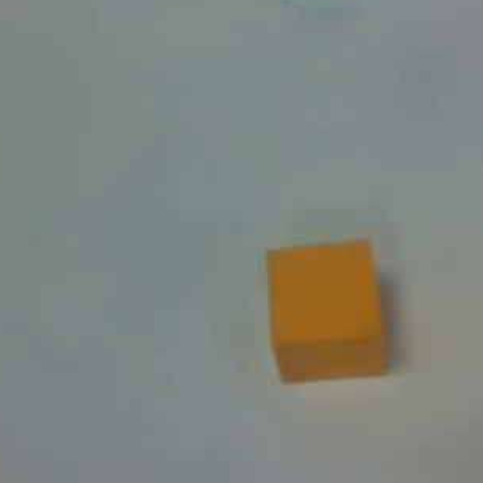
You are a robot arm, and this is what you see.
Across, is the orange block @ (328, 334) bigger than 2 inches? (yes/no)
No.

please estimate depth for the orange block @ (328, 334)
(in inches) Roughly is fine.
13 inches.

